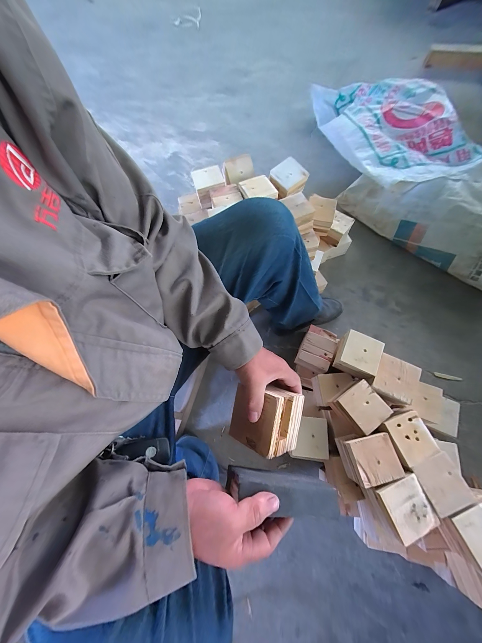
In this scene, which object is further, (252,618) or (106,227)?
(252,618)

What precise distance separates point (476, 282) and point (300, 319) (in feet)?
2.482

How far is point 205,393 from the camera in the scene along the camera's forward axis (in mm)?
758

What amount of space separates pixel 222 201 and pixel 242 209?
0.334m

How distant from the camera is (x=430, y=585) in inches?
22.55

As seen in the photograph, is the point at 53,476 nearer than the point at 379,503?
Yes

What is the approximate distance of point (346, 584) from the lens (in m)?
0.572

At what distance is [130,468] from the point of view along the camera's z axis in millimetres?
273

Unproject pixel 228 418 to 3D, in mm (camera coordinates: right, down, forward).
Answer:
(-39, 315, 708)

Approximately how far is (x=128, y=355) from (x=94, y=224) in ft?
0.430

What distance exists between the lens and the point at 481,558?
41.2cm

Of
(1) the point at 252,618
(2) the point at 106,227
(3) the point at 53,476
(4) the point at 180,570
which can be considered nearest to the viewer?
(3) the point at 53,476

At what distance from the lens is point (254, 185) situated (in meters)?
0.682

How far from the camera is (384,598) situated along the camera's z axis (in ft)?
1.811

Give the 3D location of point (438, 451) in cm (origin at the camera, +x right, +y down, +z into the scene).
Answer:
(43.1, 28.4, 47.7)

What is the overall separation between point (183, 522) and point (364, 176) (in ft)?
4.613

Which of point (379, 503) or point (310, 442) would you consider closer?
point (379, 503)

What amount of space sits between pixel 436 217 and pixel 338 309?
558 millimetres

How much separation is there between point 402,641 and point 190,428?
2.413ft

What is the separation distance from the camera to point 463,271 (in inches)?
33.41

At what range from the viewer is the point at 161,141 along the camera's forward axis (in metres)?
1.285

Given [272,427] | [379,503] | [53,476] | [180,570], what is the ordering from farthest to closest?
[379,503] > [272,427] > [180,570] > [53,476]

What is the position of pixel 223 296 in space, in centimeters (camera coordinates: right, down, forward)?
(-2.6, -3.9, 33.1)
